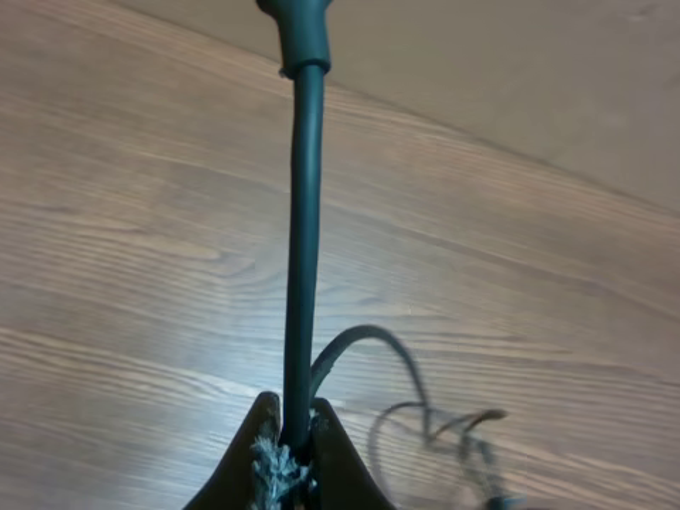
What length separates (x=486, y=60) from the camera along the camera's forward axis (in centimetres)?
53.0

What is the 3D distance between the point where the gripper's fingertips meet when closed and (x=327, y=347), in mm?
391

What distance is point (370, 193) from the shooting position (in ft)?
1.815

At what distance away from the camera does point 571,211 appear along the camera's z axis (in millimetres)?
660

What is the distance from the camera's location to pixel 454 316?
54.5 cm

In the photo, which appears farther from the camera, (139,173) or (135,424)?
(139,173)

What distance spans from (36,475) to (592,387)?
1.989 ft

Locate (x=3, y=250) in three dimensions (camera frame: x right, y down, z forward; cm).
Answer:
(-31.0, -0.5, 39.7)

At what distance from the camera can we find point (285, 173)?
0.522m

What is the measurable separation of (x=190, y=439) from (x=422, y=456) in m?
0.238

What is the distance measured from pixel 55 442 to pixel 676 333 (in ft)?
2.496

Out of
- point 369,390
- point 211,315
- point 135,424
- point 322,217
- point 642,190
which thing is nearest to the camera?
point 135,424

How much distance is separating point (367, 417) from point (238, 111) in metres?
0.366

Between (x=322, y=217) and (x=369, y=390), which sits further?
(x=322, y=217)

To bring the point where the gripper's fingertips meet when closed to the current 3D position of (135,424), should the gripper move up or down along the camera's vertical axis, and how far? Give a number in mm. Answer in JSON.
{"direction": "down", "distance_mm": 118}

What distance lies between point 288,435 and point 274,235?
423 millimetres

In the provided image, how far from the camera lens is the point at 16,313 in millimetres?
387

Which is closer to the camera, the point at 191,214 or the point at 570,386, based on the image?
the point at 191,214

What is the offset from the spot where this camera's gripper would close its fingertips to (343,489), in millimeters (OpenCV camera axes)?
(9, -4, -36)

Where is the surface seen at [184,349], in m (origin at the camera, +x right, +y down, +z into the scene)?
(-0.149, 0.090, 0.430)

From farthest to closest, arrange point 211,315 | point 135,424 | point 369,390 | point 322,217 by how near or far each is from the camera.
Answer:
point 322,217, point 369,390, point 211,315, point 135,424

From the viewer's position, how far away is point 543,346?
57.8 centimetres

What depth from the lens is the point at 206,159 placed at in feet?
1.616

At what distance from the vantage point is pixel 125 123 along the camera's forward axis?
472 millimetres

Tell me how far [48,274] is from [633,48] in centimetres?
62.6

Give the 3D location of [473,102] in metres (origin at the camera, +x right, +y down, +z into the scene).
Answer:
(0.166, -0.190, 0.590)

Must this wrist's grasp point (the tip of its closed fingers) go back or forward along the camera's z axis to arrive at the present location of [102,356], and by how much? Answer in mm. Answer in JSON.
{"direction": "forward", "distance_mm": 308}
